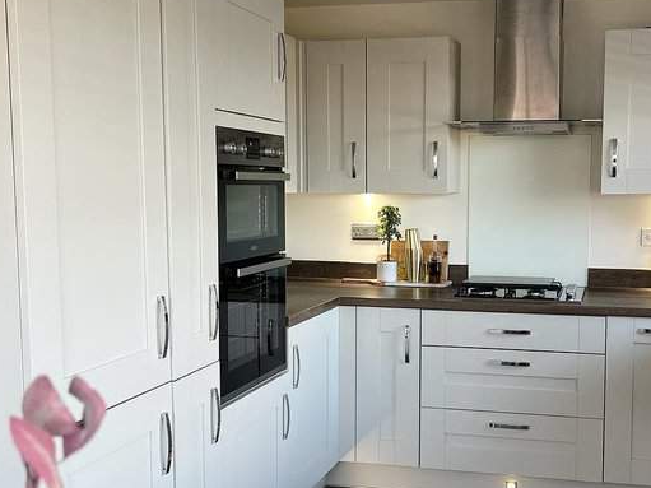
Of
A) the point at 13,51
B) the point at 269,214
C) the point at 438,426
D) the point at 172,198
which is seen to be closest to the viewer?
the point at 13,51

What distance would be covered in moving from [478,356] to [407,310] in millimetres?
374

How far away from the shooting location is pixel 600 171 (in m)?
4.27

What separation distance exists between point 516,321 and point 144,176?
1974 mm

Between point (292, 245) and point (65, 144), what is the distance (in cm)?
278

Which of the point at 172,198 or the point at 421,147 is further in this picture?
the point at 421,147

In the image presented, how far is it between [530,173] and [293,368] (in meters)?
1.65

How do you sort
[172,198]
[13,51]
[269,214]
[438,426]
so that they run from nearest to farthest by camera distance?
[13,51], [172,198], [269,214], [438,426]

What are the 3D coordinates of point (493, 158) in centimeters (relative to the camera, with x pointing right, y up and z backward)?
(83, 42, -446)

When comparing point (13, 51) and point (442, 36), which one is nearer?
point (13, 51)

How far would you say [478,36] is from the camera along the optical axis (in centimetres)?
443

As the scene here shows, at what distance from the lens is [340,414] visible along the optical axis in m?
4.09

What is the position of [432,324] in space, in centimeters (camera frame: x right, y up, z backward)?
(47, -35, -399)

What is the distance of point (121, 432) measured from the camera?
2368 millimetres

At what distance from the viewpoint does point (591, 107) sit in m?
4.28

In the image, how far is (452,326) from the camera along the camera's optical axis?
3.97 meters

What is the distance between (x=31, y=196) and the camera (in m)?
2.02

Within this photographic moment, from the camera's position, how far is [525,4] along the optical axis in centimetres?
410

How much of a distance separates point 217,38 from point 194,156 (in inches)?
15.6

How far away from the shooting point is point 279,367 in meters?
3.36

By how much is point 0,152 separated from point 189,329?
891 millimetres

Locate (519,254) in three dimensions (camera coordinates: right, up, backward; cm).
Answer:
(96, -5, -445)
